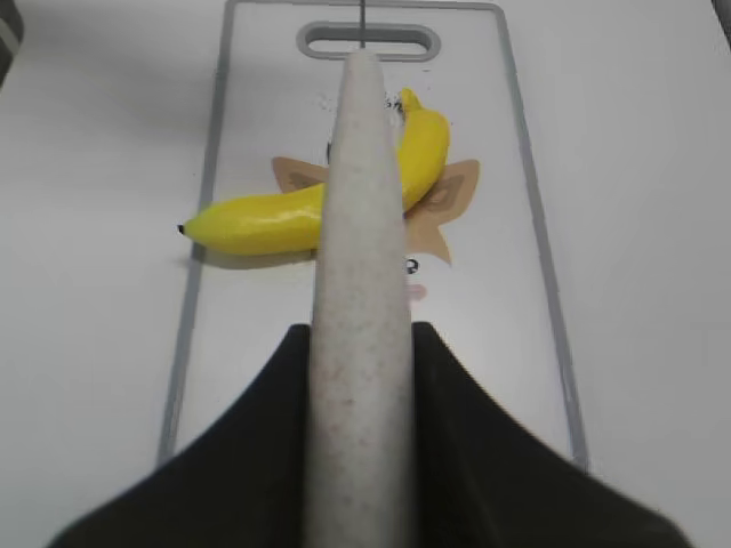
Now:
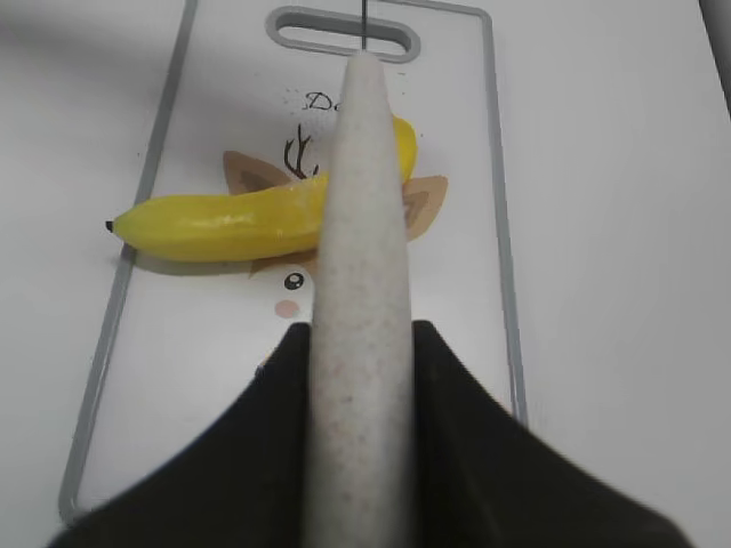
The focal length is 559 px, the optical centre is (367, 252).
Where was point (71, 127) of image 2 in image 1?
[133, 149]
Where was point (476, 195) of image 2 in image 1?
[508, 174]
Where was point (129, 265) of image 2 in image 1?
[199, 263]
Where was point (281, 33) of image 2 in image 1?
[311, 47]
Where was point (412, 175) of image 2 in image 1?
[447, 161]
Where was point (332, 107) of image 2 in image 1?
hidden
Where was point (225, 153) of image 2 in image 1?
[273, 159]
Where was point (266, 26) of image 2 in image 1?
[297, 42]
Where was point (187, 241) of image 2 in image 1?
[251, 236]
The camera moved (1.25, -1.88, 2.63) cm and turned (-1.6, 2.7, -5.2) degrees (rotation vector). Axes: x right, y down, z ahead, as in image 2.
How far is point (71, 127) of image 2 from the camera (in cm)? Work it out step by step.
Match in image 1: (133, 149)
Lens distortion: small
Without the rotation = (133, 149) rotated by (1.6, -2.7, 5.2) degrees = (111, 108)
Parallax in x = 111 - 71 = 40 px
Pixels from centre = 111 - 367 = -256 px
Depth = (focal length × move right - pixels from centre × move ahead) / parallax = (559 × 1.25 - (-256) × 2.63) / 40 = (698.75 - (-673.28)) / 40 = 1372.03 / 40 = 34.3 cm
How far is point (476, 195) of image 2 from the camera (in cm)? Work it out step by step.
Match in image 1: (508, 174)
Lens distortion: small
Without the rotation = (508, 174) rotated by (1.6, -2.7, 5.2) degrees = (488, 171)
Parallax in y = 171 - 195 = -24 px
Pixels from centre = 171 - 252 = -81 px
Depth = (focal length × move down - pixels from centre × move ahead) / parallax = (559 × (-1.88) - (-81) × 2.63) / (-24) = (-1050.92 - (-213.03)) / (-24) = -837.89 / (-24) = 34.9 cm
